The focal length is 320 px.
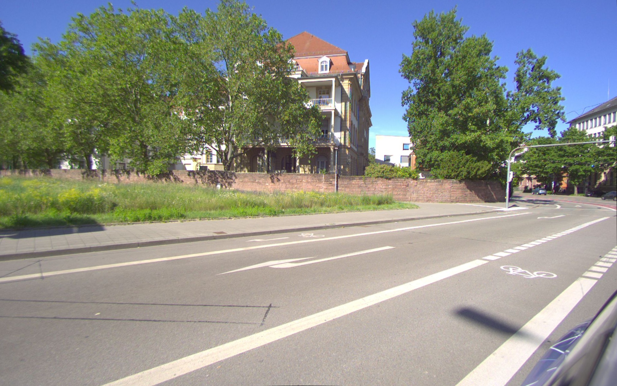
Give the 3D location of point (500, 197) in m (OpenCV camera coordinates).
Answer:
(22.39, 0.96, 36.37)

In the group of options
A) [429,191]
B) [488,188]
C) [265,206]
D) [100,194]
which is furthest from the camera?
[488,188]

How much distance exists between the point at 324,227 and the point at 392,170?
19.9 m

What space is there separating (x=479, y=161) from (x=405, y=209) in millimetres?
16080

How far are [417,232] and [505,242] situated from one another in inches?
106

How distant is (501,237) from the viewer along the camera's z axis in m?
10.2

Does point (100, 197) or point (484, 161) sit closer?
point (100, 197)

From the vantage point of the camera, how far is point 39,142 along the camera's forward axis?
42.3 metres

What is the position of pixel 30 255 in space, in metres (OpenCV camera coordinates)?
(-5.73, 1.32, 6.68)

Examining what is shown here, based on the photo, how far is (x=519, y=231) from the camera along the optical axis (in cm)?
1168

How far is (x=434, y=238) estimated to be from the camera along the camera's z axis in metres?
9.93

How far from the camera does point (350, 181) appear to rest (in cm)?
2997

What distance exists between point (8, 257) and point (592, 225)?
2007 centimetres

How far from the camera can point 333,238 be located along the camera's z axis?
969 cm

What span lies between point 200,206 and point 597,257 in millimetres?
13123

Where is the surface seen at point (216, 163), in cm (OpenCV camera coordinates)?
(-1884, -530, 6858)

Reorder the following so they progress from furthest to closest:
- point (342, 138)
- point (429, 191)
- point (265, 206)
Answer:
point (342, 138), point (429, 191), point (265, 206)

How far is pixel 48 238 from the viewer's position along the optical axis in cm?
784

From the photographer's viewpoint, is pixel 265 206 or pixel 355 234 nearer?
pixel 355 234

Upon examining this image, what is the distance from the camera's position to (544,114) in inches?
1186

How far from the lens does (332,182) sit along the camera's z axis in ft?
98.6

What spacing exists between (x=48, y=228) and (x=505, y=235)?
1415 centimetres

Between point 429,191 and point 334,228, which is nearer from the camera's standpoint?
point 334,228
